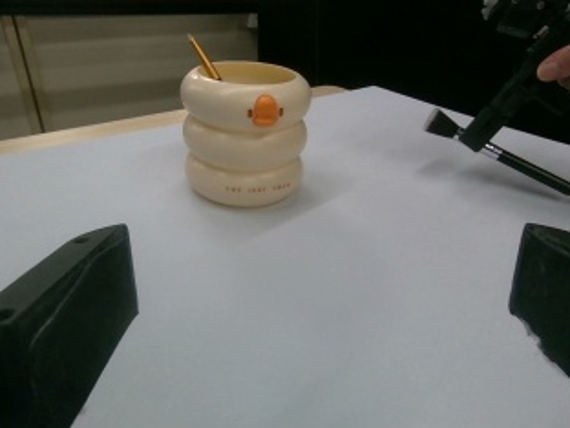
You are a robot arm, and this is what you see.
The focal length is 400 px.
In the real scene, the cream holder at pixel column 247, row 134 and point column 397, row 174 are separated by 180 mm, point to point.
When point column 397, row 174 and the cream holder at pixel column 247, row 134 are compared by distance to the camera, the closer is the cream holder at pixel column 247, row 134.
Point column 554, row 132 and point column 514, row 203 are 684 mm apart.
